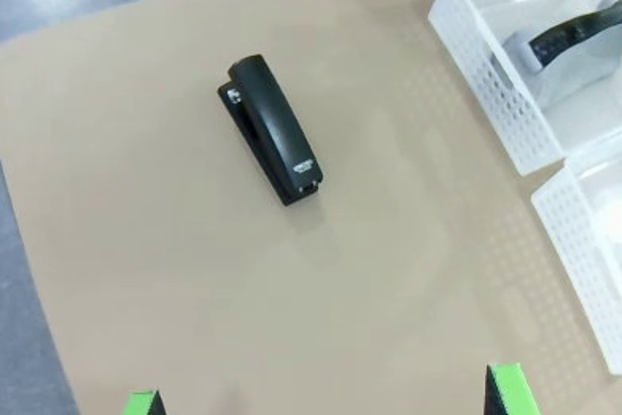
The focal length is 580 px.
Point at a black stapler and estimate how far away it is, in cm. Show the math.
Position in the image: (252, 94)
Edges: (234, 64), (308, 195)
Span in the image = √((308 − 234)² + (195 − 64)²) = 150 px
True span ≈ 11.9 cm
Depth = focal length × true span ÷ span in the image = 580 × 11.9 ÷ 150 = 46.0 cm
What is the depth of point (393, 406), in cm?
43.5
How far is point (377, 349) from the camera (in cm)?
44.8
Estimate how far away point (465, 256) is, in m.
0.49
